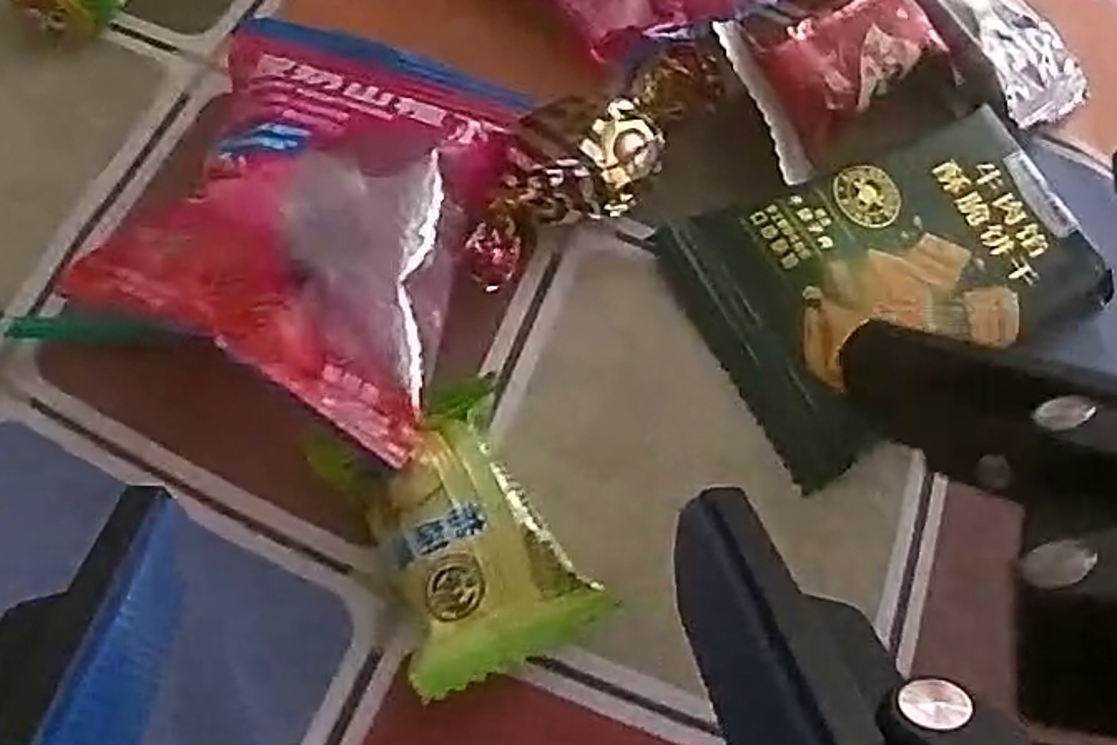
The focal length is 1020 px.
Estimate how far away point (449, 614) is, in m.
0.133
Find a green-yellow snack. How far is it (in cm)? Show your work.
Position in the image: (494, 589)
Opposite edges: (426, 434), (523, 662)
Span in the image = sqrt((523 - 426)^2 + (662 - 434)^2) = 248 px
True span: about 3.5 cm
Depth = focal length * true span / span in the image = 1020 * 3.5 / 248 = 14.4 cm
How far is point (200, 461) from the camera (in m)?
0.154
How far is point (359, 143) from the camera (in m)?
0.159
